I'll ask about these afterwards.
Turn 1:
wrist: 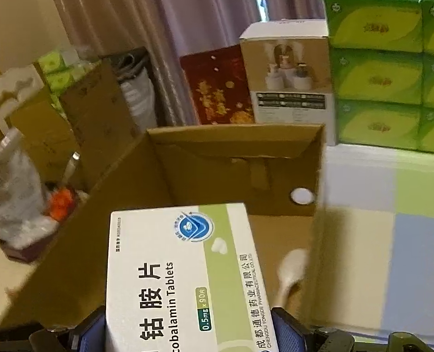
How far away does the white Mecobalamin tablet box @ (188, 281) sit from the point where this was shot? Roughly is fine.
5 inches
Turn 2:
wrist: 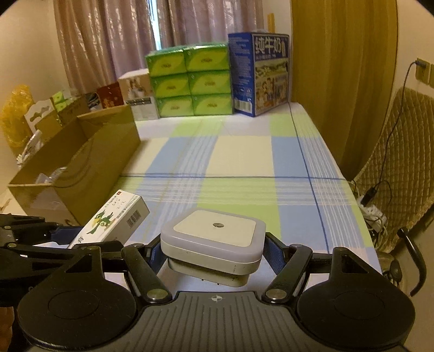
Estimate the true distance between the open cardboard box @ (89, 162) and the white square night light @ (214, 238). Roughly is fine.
14 inches
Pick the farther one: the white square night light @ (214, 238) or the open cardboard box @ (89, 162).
The open cardboard box
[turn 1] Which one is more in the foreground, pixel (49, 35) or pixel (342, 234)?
Pixel (342, 234)
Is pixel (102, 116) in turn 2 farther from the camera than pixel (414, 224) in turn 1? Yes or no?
Yes
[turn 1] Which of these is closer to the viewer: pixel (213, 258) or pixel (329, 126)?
Pixel (213, 258)
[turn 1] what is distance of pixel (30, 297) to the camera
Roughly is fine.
9 inches
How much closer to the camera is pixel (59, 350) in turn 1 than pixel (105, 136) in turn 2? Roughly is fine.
12 inches
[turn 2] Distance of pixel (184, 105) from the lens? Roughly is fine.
25 inches
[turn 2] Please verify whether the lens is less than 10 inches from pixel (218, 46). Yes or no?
No
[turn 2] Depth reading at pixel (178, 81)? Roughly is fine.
23 inches
